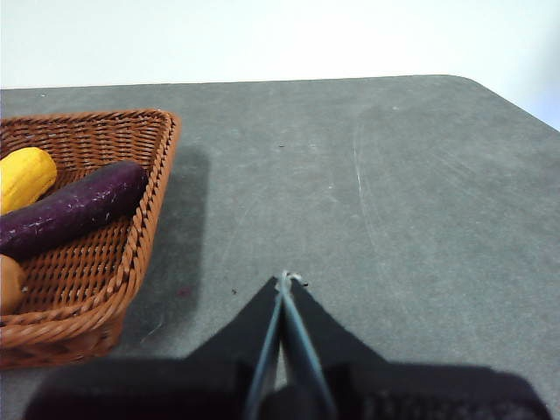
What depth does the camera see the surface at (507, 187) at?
40.7cm

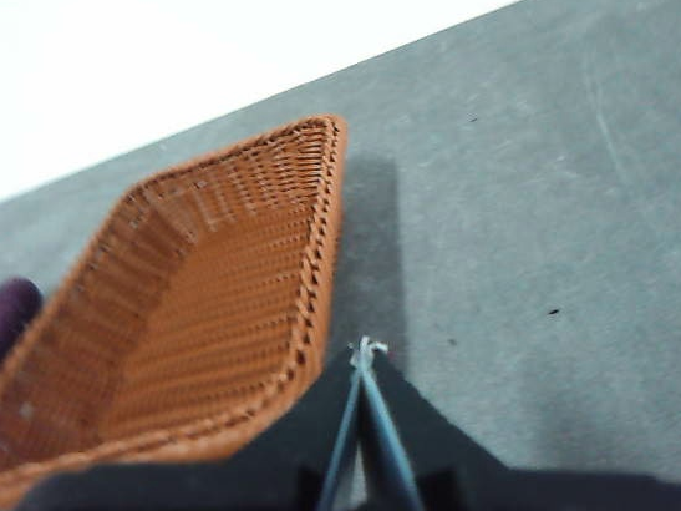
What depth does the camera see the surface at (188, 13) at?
66.8cm

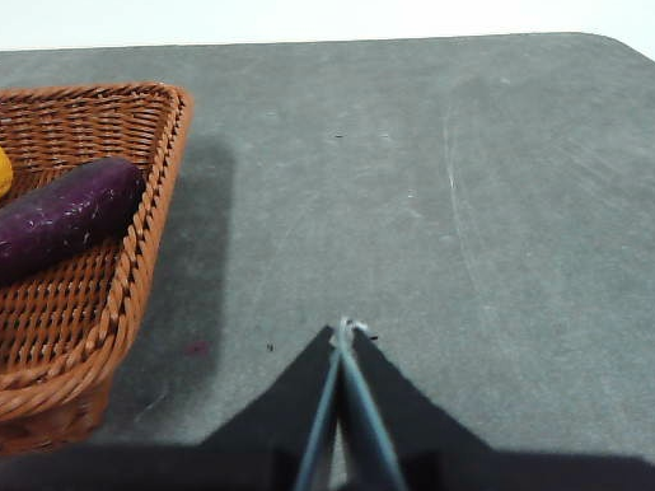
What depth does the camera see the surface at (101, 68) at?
62.7cm

